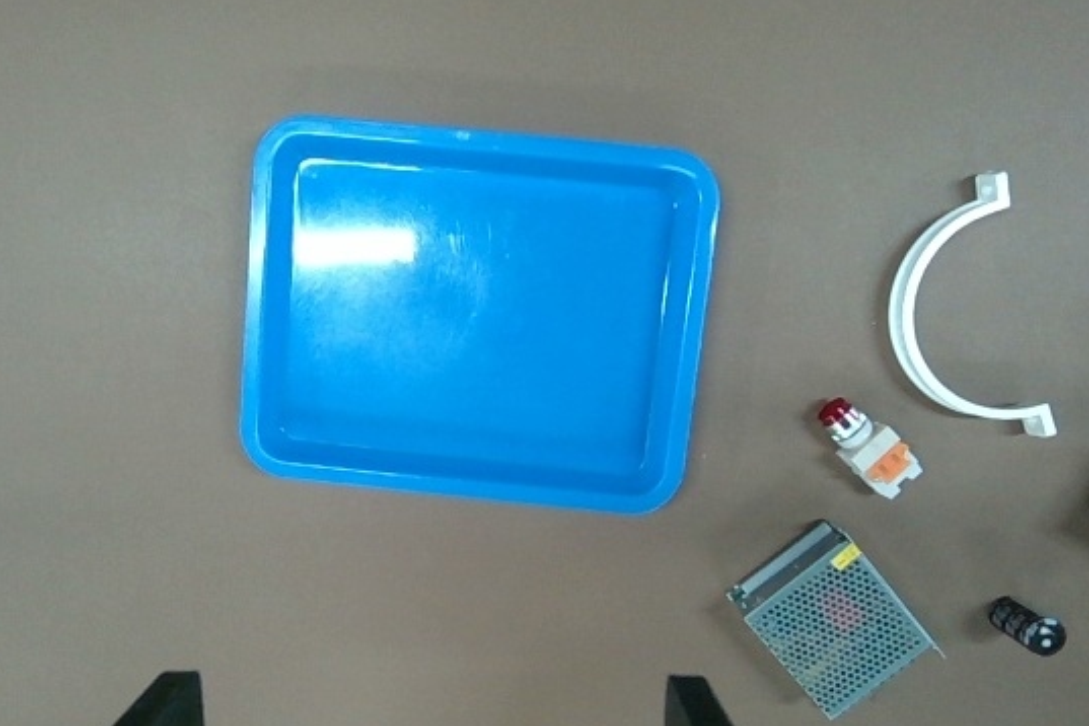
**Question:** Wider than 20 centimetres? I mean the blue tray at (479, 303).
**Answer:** Yes

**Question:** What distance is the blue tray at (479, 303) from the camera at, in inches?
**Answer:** 23 inches

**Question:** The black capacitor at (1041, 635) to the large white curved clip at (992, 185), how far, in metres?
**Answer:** 0.33 metres

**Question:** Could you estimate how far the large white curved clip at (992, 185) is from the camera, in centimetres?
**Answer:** 55 centimetres

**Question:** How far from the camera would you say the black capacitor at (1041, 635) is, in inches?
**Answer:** 22 inches

